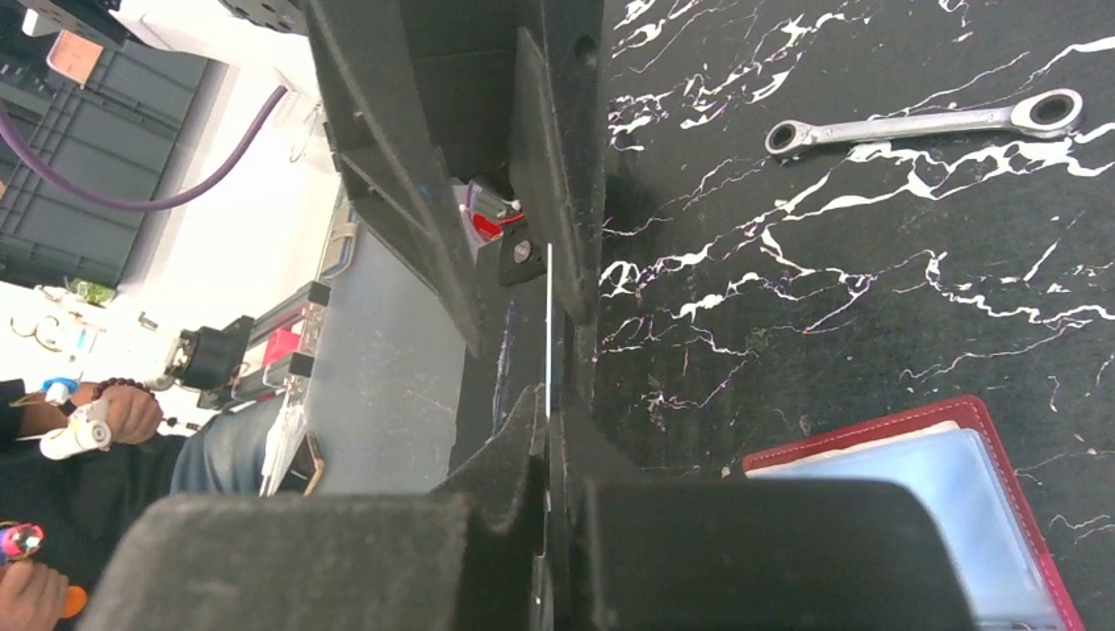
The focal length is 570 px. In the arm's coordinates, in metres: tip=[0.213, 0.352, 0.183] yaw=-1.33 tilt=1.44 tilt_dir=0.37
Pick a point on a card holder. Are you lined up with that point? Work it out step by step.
Card holder: pixel (931, 450)
Spot straight below the gripper: (813, 493)
Offset right in the picture ≈ 0.053 m
Offset up in the picture ≈ 0.006 m
Picture right, in the arm's axes = (cos(yaw), sin(yaw)) = (cos(-1.33), sin(-1.33)) = (0.238, -0.971)
Picture up, in the arm's axes = (-sin(yaw), cos(yaw)) = (0.971, 0.238)
Move = offset right × picture right + offset up × picture up = 0.053 × (0.238, -0.971) + 0.006 × (0.971, 0.238) = (0.018, -0.050) m
Goal = tip + move = (0.213, 0.352) + (0.018, -0.050) = (0.231, 0.302) m
Length of the move = √(0.018² + (-0.050)²) = 0.053 m
Lined up (within 0.02 m)? 0.053 ≥ 0.02, so no
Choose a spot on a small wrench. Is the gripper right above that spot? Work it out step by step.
Small wrench: pixel (1043, 117)
Spot straight below the gripper: (813, 493)
Offset right in the picture ≈ 0.132 m
Offset up in the picture ≈ 0.129 m
Picture right, in the arm's axes = (cos(yaw), sin(yaw)) = (cos(-1.33), sin(-1.33)) = (0.238, -0.971)
Picture up, in the arm's axes = (-sin(yaw), cos(yaw)) = (0.971, 0.238)
Move = offset right × picture right + offset up × picture up = 0.132 × (0.238, -0.971) + 0.129 × (0.971, 0.238) = (0.157, -0.097) m
Goal = tip + move = (0.213, 0.352) + (0.157, -0.097) = (0.370, 0.255) m
Length of the move = √(0.157² + (-0.097)²) = 0.185 m
Lined up (within 0.02 m)? 0.185 ≥ 0.02, so no
